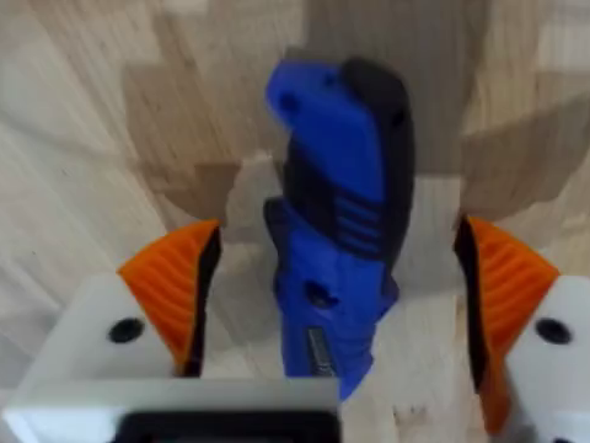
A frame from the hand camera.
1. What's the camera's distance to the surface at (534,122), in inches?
Approx. 6.5 inches
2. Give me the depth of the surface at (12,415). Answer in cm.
Approx. 10.5 centimetres
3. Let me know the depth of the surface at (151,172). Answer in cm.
Approx. 19.7 centimetres
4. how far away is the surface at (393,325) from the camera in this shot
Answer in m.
Approx. 0.261 metres
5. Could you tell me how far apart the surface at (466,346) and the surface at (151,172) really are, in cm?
Approx. 20.7 centimetres
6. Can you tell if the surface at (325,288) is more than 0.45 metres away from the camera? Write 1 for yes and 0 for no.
0
